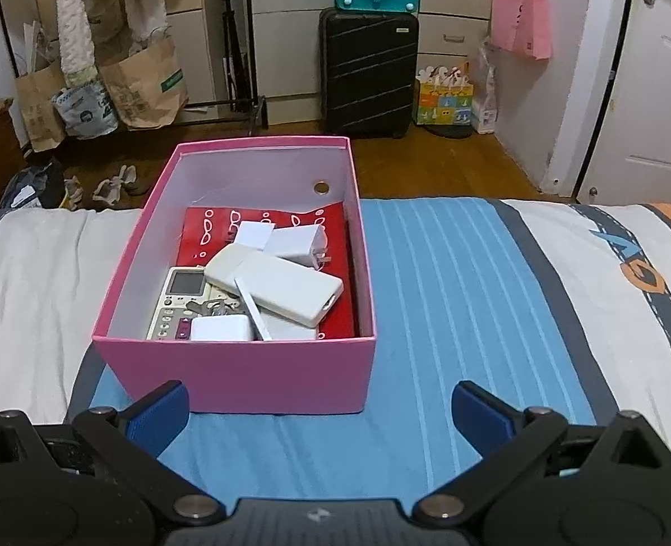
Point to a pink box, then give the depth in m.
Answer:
(243, 370), 0.283 m

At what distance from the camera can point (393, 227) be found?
52.3 cm

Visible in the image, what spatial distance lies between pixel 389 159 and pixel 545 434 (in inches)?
59.79

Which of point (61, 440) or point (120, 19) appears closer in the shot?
point (61, 440)

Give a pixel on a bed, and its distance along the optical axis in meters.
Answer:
(450, 289), 0.444 meters

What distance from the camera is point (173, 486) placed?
63mm

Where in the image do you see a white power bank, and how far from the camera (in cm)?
(274,289), 38.3 cm

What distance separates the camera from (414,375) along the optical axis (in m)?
0.367

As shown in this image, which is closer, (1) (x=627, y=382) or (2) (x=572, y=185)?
(1) (x=627, y=382)

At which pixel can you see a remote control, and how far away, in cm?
[176, 303], 39.3 cm

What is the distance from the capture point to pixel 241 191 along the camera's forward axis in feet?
1.632

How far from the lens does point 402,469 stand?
0.301 m

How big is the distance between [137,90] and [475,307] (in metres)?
1.319

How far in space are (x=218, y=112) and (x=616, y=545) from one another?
1.859 meters

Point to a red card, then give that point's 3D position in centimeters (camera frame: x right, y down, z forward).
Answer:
(209, 227), at (-15.0, -5.5, 48.5)

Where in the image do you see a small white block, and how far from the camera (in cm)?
(221,329), 34.5 cm

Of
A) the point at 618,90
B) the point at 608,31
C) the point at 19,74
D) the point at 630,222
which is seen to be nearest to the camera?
the point at 630,222

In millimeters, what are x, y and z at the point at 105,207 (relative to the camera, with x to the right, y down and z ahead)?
(-756, -221, 1224)

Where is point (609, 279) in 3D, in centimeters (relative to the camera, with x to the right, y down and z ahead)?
(34.6, 0.5, 44.7)

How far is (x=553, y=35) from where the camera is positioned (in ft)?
3.710

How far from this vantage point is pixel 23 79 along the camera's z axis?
1.127 meters

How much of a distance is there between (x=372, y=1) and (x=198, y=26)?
2.298 ft

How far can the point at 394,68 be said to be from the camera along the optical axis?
4.646 ft
